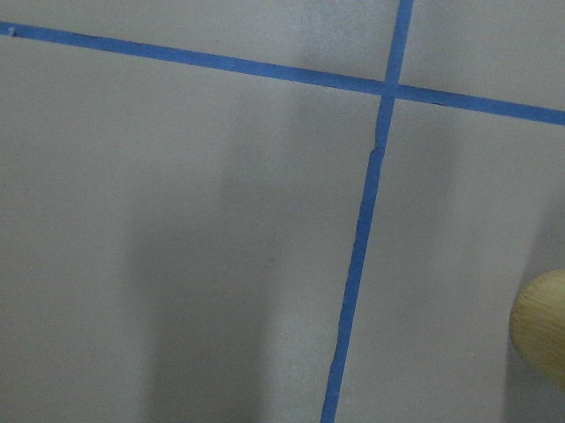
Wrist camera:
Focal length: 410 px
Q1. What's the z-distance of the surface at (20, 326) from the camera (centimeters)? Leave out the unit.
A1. 31.6

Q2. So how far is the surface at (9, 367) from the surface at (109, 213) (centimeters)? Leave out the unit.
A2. 14.6

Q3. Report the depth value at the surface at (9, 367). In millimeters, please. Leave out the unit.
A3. 317

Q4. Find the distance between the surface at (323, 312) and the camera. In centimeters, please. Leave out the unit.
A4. 30.5

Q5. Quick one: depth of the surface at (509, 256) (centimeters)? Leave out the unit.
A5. 29.7

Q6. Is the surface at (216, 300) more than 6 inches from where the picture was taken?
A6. yes

